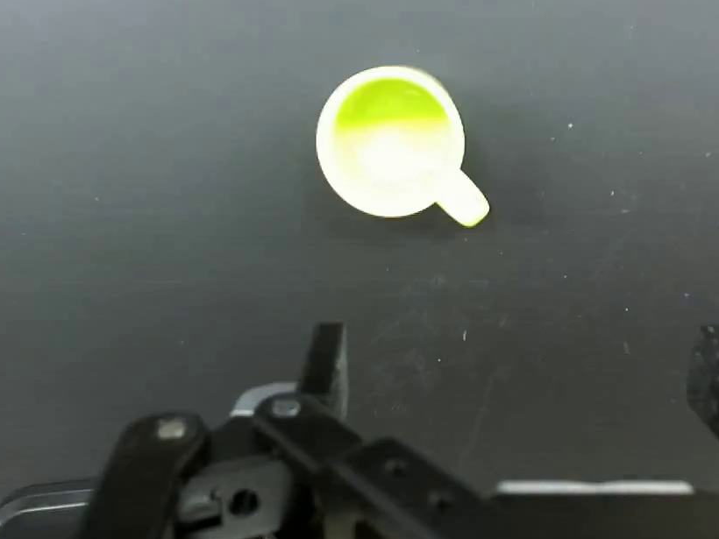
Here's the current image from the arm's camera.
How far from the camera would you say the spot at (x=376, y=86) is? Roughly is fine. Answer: about 16 inches
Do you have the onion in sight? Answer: no
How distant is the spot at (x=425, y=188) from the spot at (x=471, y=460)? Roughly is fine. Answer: about 11 inches
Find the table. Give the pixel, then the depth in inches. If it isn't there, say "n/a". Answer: (x=100, y=307), 21 inches
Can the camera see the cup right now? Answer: yes
